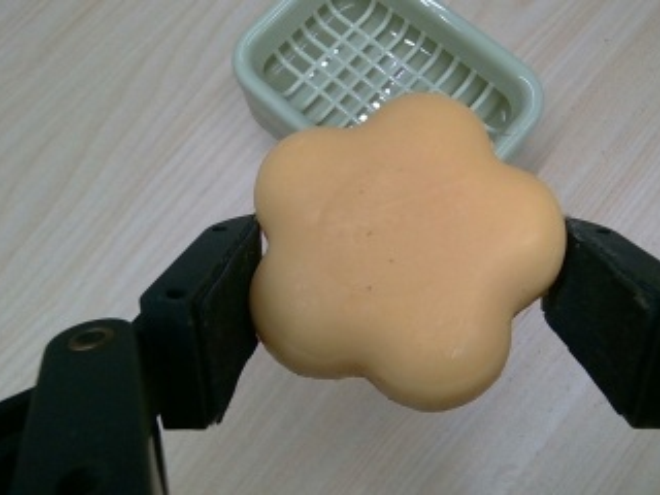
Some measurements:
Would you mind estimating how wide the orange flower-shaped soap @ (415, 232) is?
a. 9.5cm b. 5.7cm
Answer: b
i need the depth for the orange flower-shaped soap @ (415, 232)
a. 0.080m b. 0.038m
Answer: a
